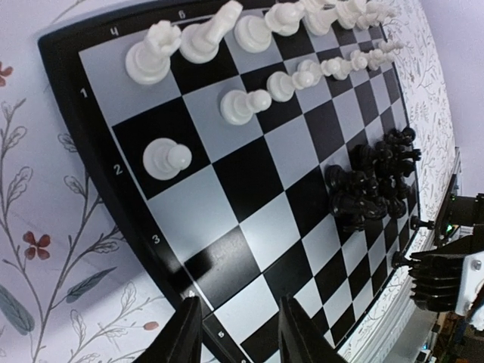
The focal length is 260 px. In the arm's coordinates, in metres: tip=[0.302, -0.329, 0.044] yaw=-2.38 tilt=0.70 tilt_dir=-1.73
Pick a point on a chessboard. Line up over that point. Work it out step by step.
Chessboard: at (239, 234)
Going straight down, the gripper lands at: (213, 286)
Offset right in the picture ≈ 0.014 m
Offset up in the picture ≈ 0.024 m
Picture right, in the arm's axes = (cos(yaw), sin(yaw)) = (cos(-2.38), sin(-2.38)) = (-0.724, -0.690)
Picture up, in the arm's axes = (-sin(yaw), cos(yaw)) = (0.690, -0.724)
Move = offset right · picture right + offset up · picture up = 0.014 · (-0.724, -0.690) + 0.024 · (0.690, -0.724) = (0.006, -0.027) m
Goal = tip + move = (0.302, -0.329) + (0.006, -0.027) = (0.308, -0.356) m
Distance to move = √(0.006² + (-0.027)²) = 0.028 m
Lined up before moving (within 0.02 m)? 0.028 ≥ 0.02, so no
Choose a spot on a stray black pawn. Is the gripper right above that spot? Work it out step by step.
Stray black pawn: at (416, 223)
Going straight down, the gripper lands at: (213, 286)
Offset right in the picture ≈ 0.256 m
Offset up in the picture ≈ -0.009 m (measured parallel to the ground, though from here the point appears above the landing spot)
Picture right, in the arm's axes = (cos(yaw), sin(yaw)) = (cos(-2.38), sin(-2.38)) = (-0.724, -0.690)
Picture up, in the arm's axes = (-sin(yaw), cos(yaw)) = (0.690, -0.724)
Move = offset right · picture right + offset up · picture up = 0.256 · (-0.724, -0.690) + (-0.009) · (0.690, -0.724) = (-0.192, -0.170) m
Goal = tip + move = (0.302, -0.329) + (-0.192, -0.170) = (0.110, -0.499) m
Distance to move = √((-0.192)² + (-0.170)²) = 0.256 m
Lined up (within 0.02 m)? 0.256 ≥ 0.02, so no
